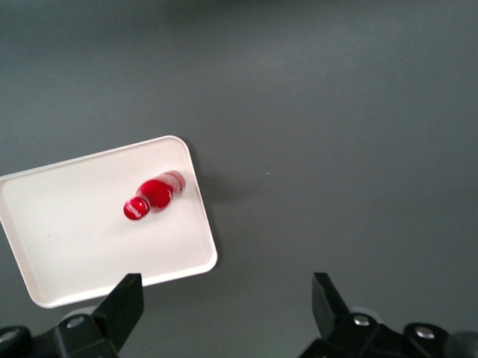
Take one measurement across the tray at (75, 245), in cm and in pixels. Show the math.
Real span ≈ 38.4 cm
Opposite edges: (10, 247), (202, 200)
Span in the image = √((202 − 10)² + (247 − 200)²) = 198 px
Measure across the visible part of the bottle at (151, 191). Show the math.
Real span ≈ 4.7 cm
Opposite edges: (146, 181), (161, 209)
Span in the image = √((161 − 146)² + (209 − 181)²) = 32 px
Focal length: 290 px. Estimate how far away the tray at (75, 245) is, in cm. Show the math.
Distance = focal length × real span ÷ span in the image = 290 × 38.4 ÷ 198 = 56.2 cm
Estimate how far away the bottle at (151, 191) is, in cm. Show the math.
Distance = focal length × real span ÷ span in the image = 290 × 4.7 ÷ 32 = 42.6 cm
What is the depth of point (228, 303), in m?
0.575
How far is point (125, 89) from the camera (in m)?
0.511
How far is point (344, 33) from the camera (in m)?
0.500
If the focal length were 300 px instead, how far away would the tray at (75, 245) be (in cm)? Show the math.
Distance = focal length × real span ÷ span in the image = 300 × 38.4 ÷ 198 = 58.2 cm
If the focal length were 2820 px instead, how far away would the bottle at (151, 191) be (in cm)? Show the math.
Distance = focal length × real span ÷ span in the image = 2820 × 4.7 ÷ 32 = 414.2 cm
